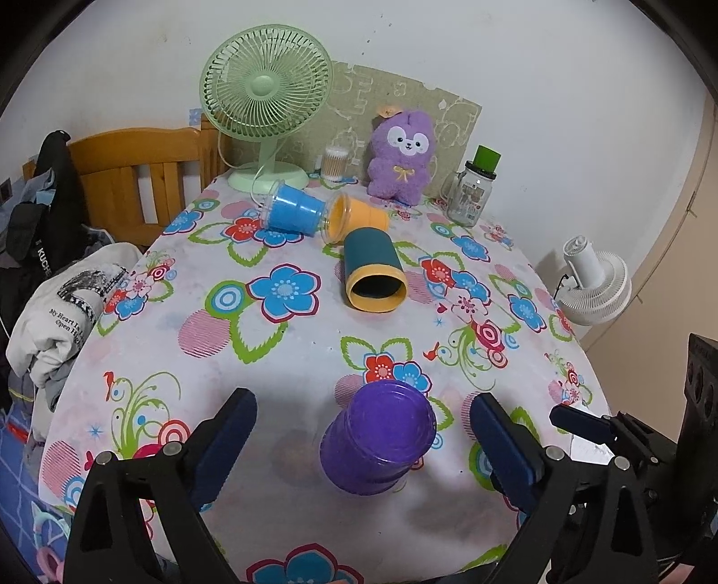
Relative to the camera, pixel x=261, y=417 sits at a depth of 20 cm.
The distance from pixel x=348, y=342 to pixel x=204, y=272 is 20 cm.
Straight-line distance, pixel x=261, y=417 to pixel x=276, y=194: 29 cm.
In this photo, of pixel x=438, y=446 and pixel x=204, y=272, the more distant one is pixel x=204, y=272.
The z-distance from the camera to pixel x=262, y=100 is 34 cm.
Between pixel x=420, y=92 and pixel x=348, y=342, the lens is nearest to pixel x=348, y=342.
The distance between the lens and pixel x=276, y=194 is 36 cm.
